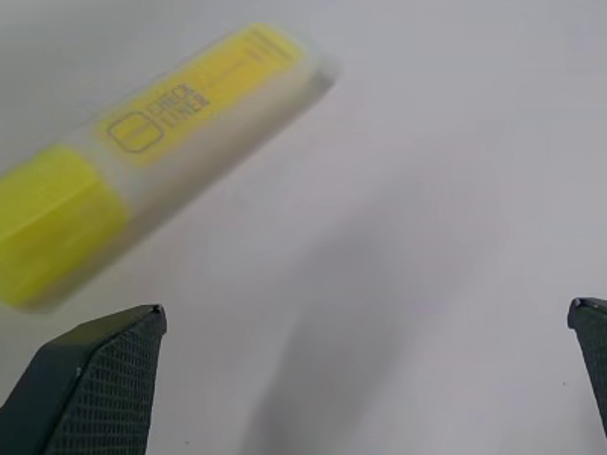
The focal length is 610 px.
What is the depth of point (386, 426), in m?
0.132
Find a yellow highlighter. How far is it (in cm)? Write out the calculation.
Position in the image: (157, 146)
Opposite edges: (106, 111), (169, 208)
Size in pixels = sqrt((169 - 106)^2 + (208 - 111)^2) = 116 px
True size ≈ 2.9 cm
Depth = focal length * true size / size in pixels = 610 * 2.9 / 116 = 15.2 cm
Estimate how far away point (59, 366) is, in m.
0.071
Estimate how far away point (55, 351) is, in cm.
7.4
